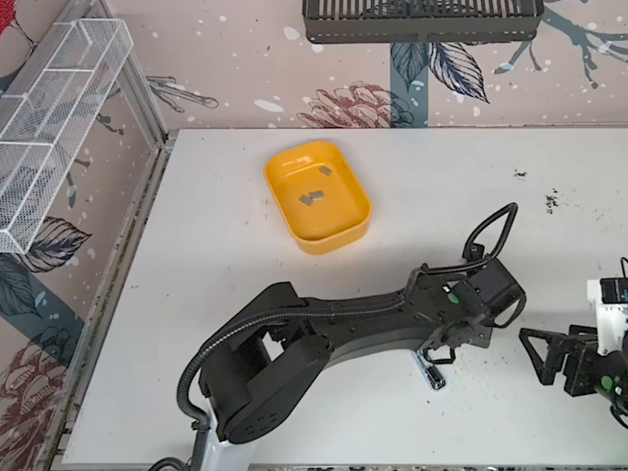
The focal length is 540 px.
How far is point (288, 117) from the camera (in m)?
1.259
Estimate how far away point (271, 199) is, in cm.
105.3
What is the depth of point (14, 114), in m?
0.763
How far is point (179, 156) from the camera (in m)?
1.204
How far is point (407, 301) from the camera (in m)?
0.598
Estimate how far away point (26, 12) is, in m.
0.847
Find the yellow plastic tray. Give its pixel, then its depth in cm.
(325, 207), 110.2 cm
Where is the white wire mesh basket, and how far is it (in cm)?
(36, 124), 81.3 cm
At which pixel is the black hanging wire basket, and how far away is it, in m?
(368, 2), 1.080 m
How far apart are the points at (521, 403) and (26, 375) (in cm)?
77.5
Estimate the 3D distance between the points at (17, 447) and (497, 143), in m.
1.038
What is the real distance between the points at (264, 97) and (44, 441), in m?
0.749
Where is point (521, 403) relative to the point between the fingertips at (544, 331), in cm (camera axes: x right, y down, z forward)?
-0.6, 14.5, 10.7
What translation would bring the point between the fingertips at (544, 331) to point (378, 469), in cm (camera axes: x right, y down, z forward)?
-23.2, 22.9, 6.8
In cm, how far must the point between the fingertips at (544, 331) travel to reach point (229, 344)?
44.0
